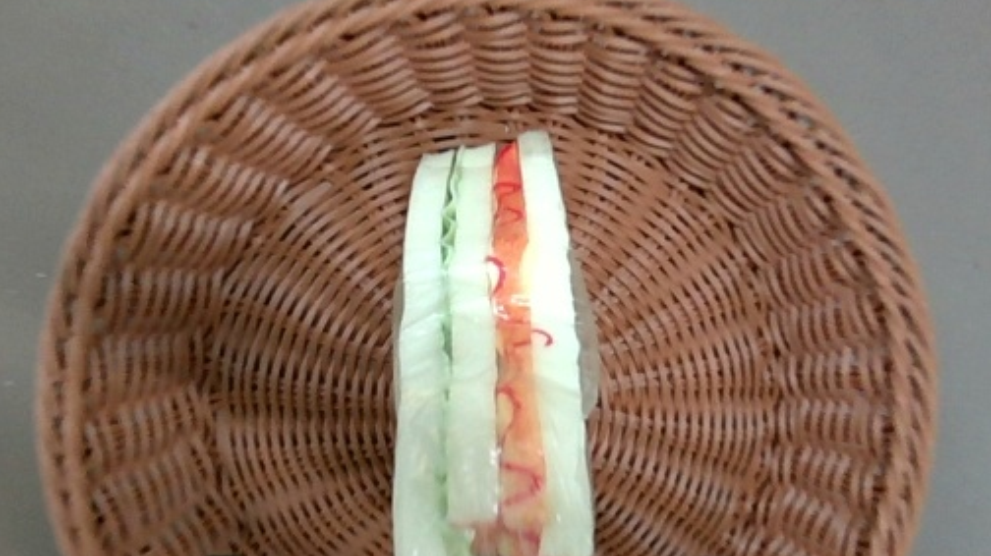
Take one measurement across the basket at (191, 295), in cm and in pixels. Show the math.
Actual size ≈ 29.0 cm
Edge pixels: (40, 376), (934, 376)
Size in pixels = 934 - 40 = 894 px
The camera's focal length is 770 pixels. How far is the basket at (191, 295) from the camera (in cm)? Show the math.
Depth = focal length * actual size / size in pixels = 770 * 29.0 / 894 = 25.0 cm
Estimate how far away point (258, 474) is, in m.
0.287
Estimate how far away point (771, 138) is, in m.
0.247
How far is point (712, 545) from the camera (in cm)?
29.8
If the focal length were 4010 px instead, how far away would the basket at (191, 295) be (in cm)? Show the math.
Depth = focal length * actual size / size in pixels = 4010 * 29.0 / 894 = 130.1 cm
